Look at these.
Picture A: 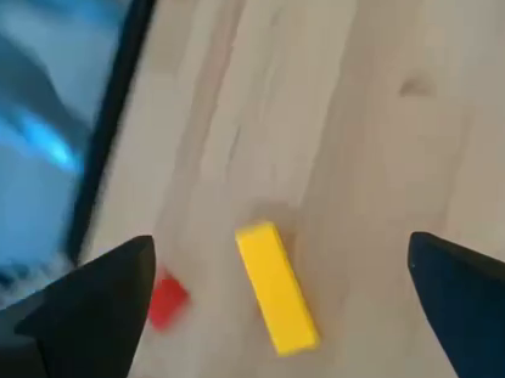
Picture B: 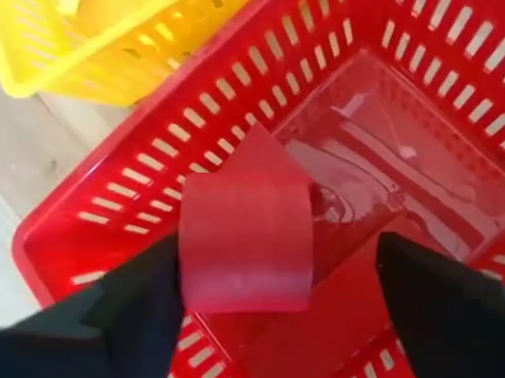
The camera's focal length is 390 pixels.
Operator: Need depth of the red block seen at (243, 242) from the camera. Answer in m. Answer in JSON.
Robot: {"value_m": 0.095}
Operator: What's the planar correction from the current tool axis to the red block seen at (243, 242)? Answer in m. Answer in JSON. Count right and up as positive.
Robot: {"right_m": -0.011, "up_m": 0.009}
